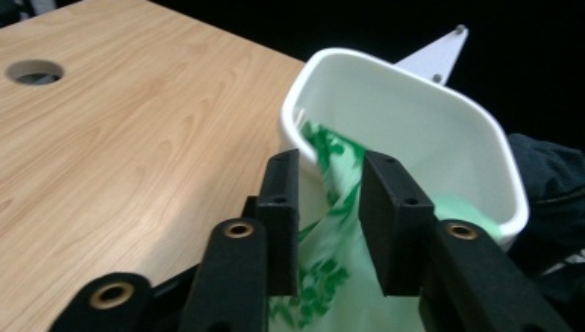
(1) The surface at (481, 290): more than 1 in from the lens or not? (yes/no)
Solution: yes
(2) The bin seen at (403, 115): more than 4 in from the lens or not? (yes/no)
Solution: yes
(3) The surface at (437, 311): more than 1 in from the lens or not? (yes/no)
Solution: yes
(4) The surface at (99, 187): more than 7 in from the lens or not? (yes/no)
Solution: yes
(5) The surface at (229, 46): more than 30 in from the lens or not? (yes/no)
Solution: no
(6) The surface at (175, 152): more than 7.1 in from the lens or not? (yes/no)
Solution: yes
